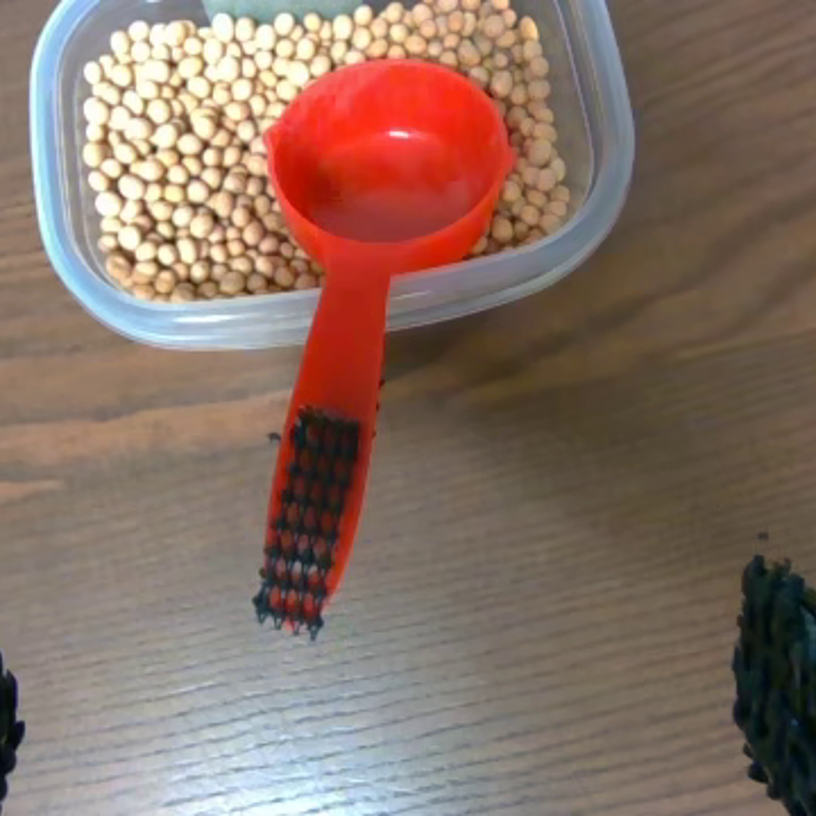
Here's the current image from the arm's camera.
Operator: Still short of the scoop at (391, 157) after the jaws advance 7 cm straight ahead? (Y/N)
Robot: Y.
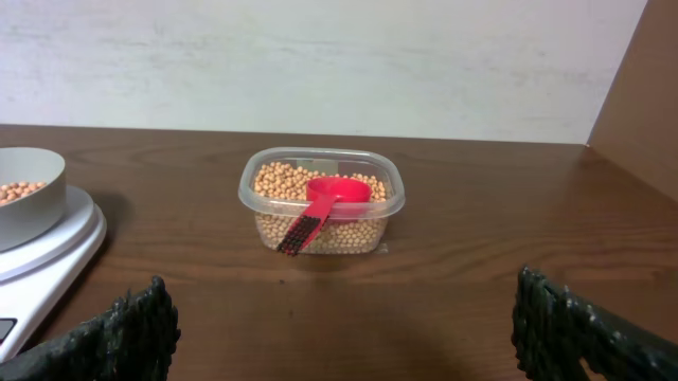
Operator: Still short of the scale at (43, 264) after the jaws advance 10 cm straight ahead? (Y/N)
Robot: Y.
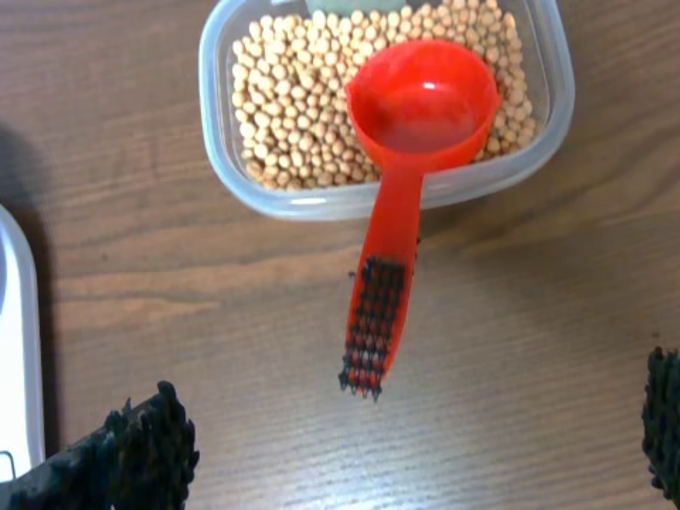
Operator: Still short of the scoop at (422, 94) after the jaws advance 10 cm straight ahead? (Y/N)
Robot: Y.
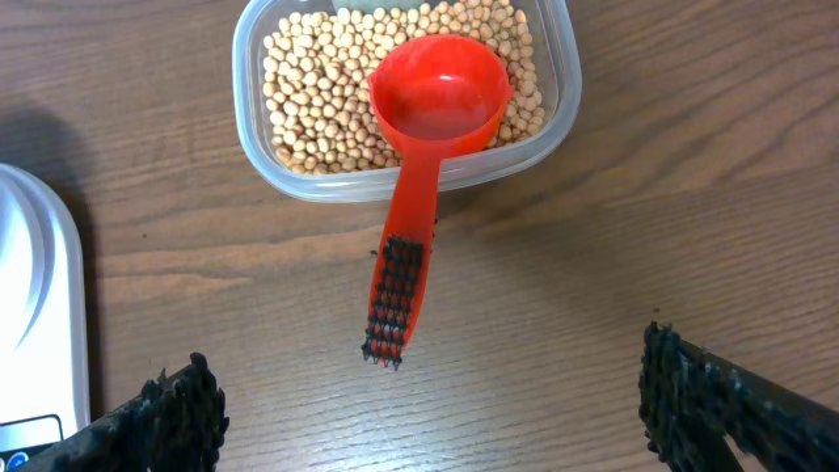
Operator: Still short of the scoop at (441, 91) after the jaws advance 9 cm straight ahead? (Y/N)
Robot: Y.
